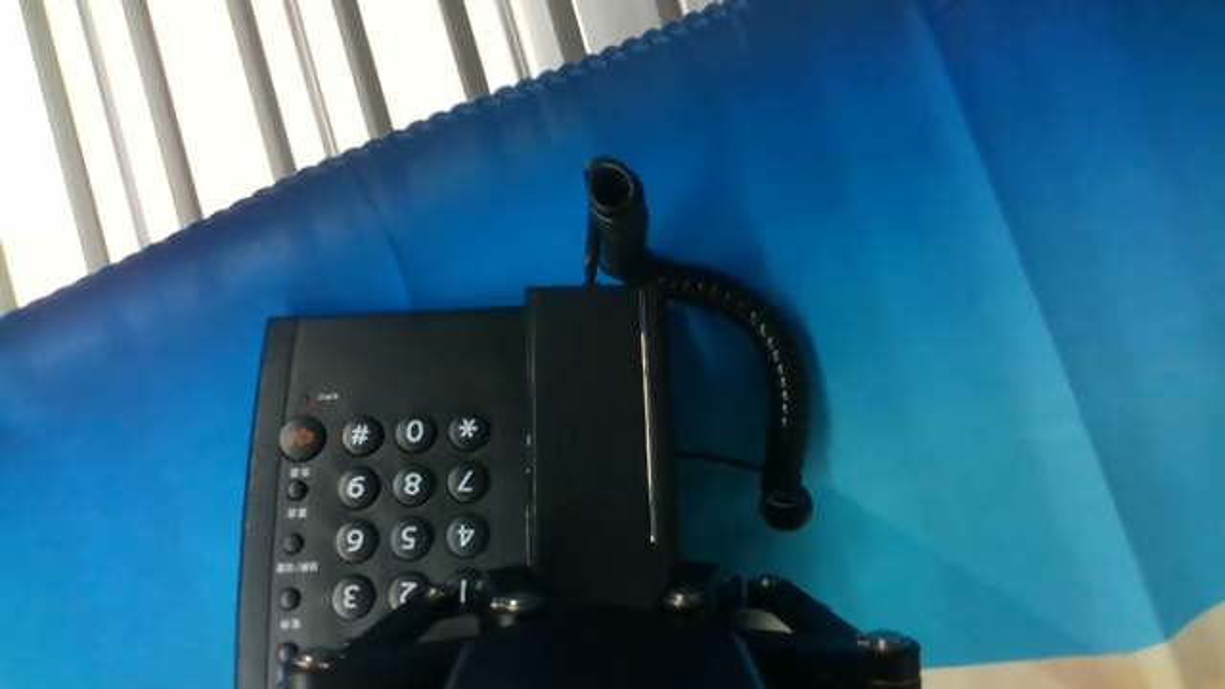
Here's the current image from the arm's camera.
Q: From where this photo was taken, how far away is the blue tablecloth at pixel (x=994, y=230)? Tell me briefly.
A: Around 0.317m.
